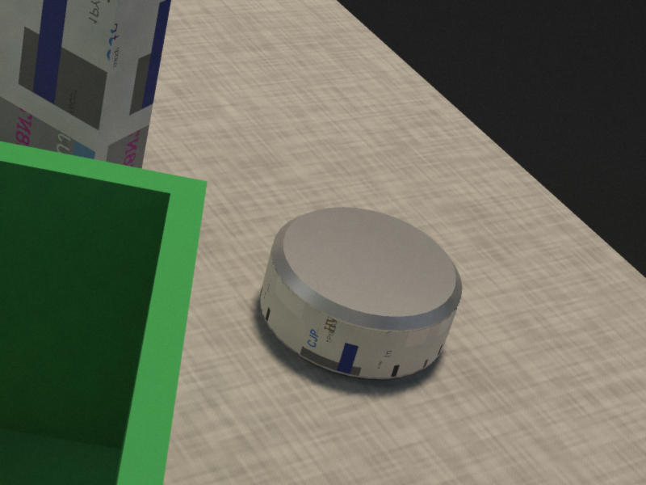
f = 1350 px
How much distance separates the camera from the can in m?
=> 0.562 meters.
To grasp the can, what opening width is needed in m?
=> 0.082 meters.
